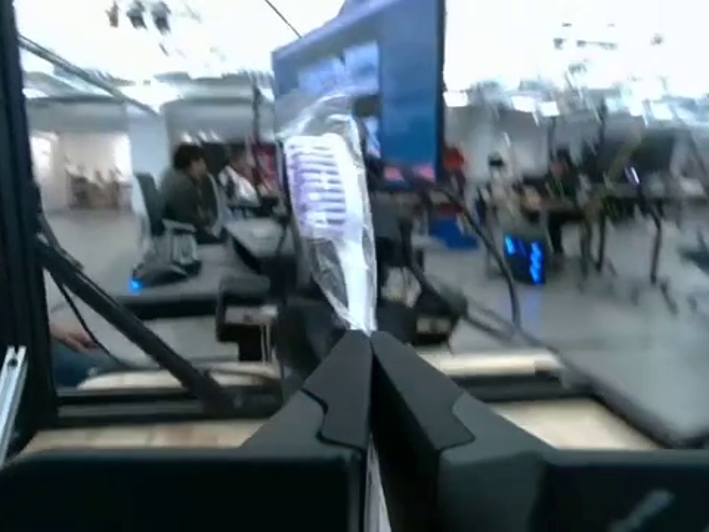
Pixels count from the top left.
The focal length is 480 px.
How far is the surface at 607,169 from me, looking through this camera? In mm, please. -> 4757 mm.
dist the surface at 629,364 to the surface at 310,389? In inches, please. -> 140.9 in.
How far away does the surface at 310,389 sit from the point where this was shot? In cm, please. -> 7.5 cm.
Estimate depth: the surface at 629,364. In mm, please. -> 3142 mm.
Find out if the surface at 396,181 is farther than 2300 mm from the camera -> No.
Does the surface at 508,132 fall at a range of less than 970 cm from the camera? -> Yes.
